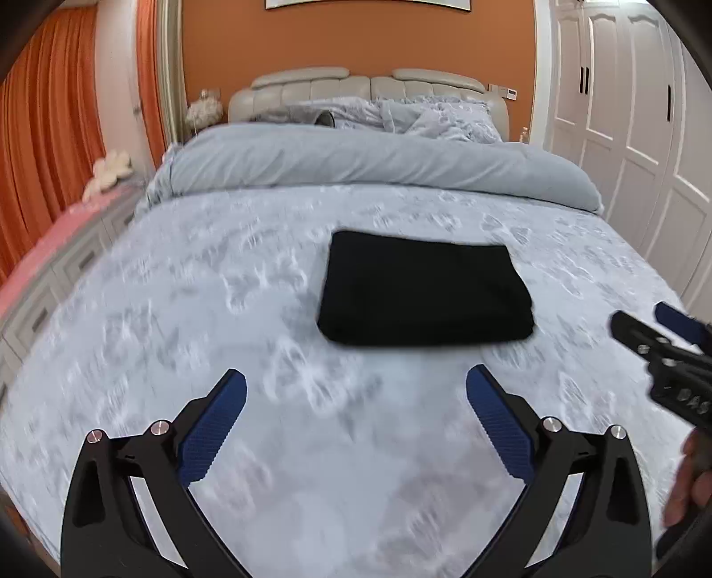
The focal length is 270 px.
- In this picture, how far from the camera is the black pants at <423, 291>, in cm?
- Around 34.5 centimetres
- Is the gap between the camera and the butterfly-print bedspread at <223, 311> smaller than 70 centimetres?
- Yes
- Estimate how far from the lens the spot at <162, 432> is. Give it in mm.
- Around 60 millimetres
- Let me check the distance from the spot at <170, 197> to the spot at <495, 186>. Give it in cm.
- Around 114.9 centimetres
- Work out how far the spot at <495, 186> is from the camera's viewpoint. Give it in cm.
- Around 74.5 centimetres
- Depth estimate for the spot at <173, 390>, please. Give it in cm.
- Around 27.9 centimetres
